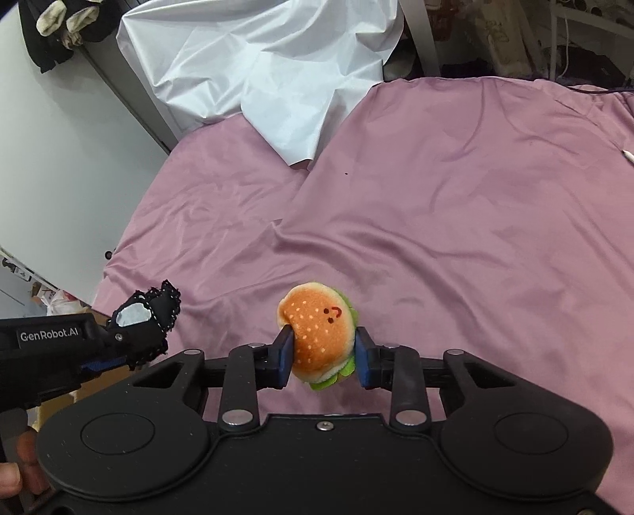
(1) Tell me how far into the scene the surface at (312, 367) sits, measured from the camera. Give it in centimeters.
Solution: 12.4 centimeters.
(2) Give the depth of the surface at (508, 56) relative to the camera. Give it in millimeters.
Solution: 448 millimeters.
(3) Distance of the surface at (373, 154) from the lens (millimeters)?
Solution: 291 millimeters.
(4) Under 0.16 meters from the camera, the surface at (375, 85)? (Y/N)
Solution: N.
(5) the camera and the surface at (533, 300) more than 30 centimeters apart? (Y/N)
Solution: N.
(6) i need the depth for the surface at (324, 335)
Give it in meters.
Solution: 0.127 meters.
